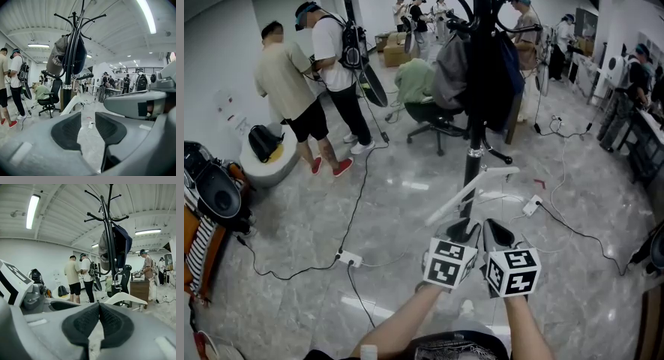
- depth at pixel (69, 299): 7.3 feet.
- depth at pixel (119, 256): 1.1 feet.
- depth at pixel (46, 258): 8.9 feet.
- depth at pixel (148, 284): 2.9 feet.
